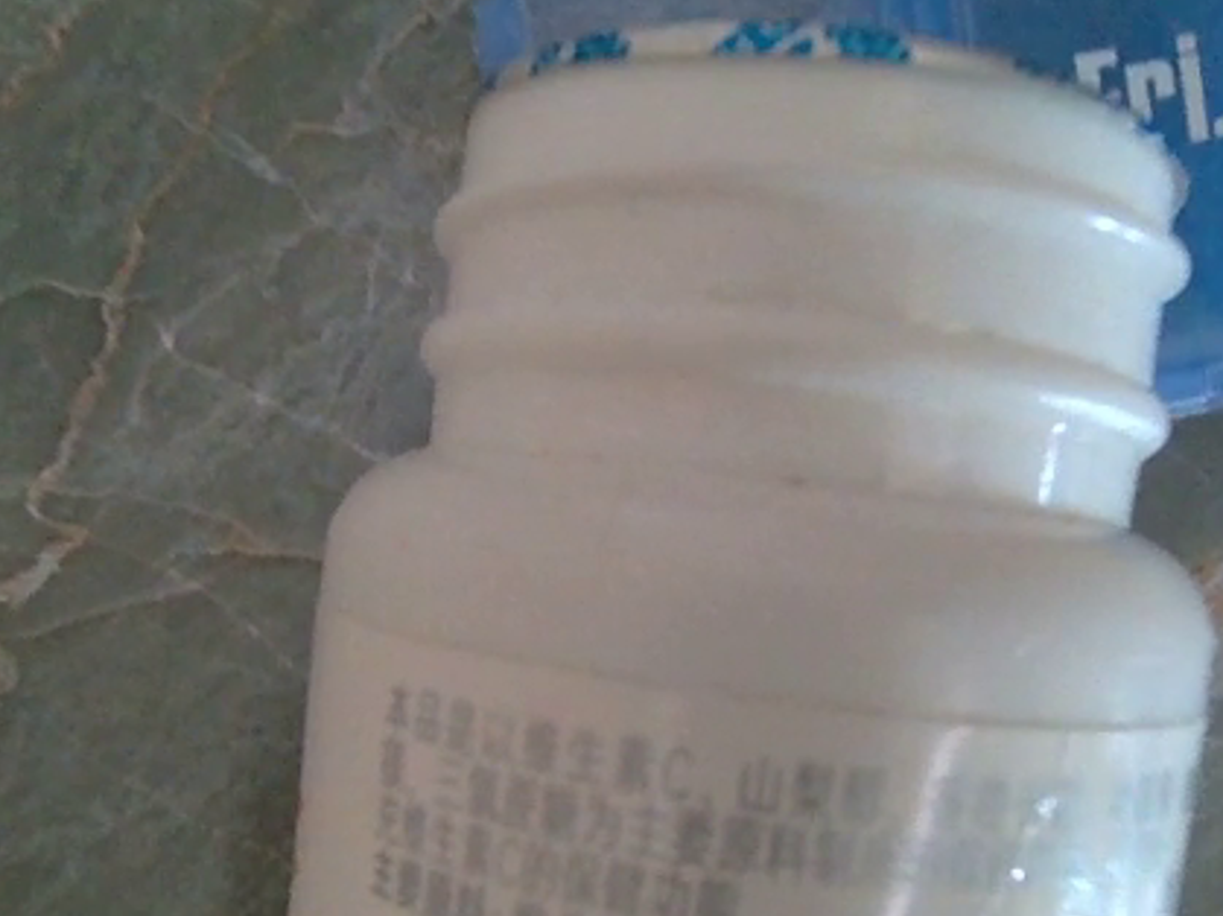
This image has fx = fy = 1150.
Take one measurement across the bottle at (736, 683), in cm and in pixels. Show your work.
Physical size ≈ 4.6 cm
Opposite edges: (317, 647), (1201, 724)
Size in pixels = √((1201 − 317)² + (724 − 647)²) = 887 px
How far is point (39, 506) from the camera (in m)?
0.098
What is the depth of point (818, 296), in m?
0.051
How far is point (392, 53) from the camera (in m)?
0.095
